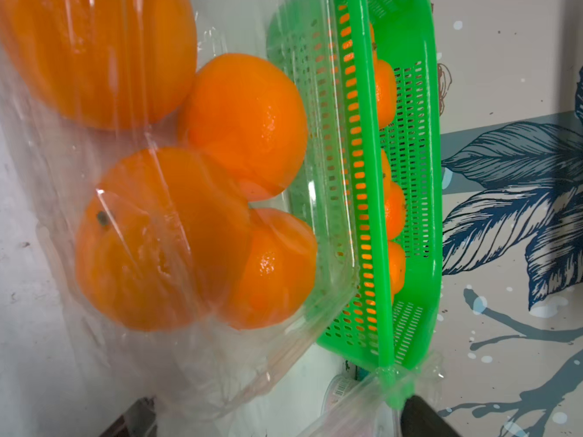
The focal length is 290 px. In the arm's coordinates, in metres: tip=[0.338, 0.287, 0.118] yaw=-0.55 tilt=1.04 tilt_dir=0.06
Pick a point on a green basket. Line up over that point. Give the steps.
Green basket: pixel (378, 334)
Going straight down, the gripper lands at: (122, 351)
Error right in the image ≈ 0.146 m
Error up in the image ≈ -0.004 m
Image right, in the arm's axes = (cos(yaw), sin(yaw)) = (cos(-0.55), sin(-0.55)) = (0.853, -0.523)
Image up, in the arm's axes = (-sin(yaw), cos(yaw)) = (0.523, 0.853)
Move = error right × image right + error up × image up = 0.146 × (0.853, -0.523) + (-0.004) × (0.523, 0.853) = (0.122, -0.080) m
New position = tip + move = (0.338, 0.287) + (0.122, -0.080) = (0.460, 0.207) m
Length of the move = √(0.122² + (-0.080)²) = 0.146 m
Lined up already (within 0.02 m)? 0.146 ≥ 0.02, so no
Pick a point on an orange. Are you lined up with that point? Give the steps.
Orange: pixel (101, 50)
Going straight down, the gripper lands at: (122, 351)
Error right in the image ≈ -0.037 m
Error up in the image ≈ 0.114 m
Image right, in the arm's axes = (cos(yaw), sin(yaw)) = (cos(-0.55), sin(-0.55)) = (0.853, -0.523)
Image up, in the arm's axes = (-sin(yaw), cos(yaw)) = (0.523, 0.853)
Move = error right × image right + error up × image up = -0.037 × (0.853, -0.523) + 0.114 × (0.523, 0.853) = (0.028, 0.117) m
New position = tip + move = (0.338, 0.287) + (0.028, 0.117) = (0.366, 0.404) m
Length of the move = √(0.028² + 0.117²) = 0.120 m
Lined up (within 0.02 m)? 0.120 ≥ 0.02, so no
